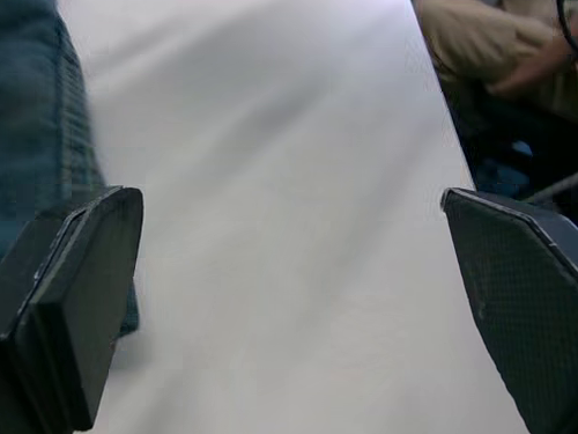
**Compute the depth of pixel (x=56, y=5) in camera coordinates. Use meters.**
~0.218 meters

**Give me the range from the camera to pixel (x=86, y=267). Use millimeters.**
~64 millimeters

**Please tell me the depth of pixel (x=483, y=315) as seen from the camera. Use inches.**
~3.5 inches

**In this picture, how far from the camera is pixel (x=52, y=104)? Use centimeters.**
~18.4 centimeters

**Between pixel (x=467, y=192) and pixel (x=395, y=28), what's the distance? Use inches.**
~10.9 inches

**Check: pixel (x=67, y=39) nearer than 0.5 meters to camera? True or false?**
True

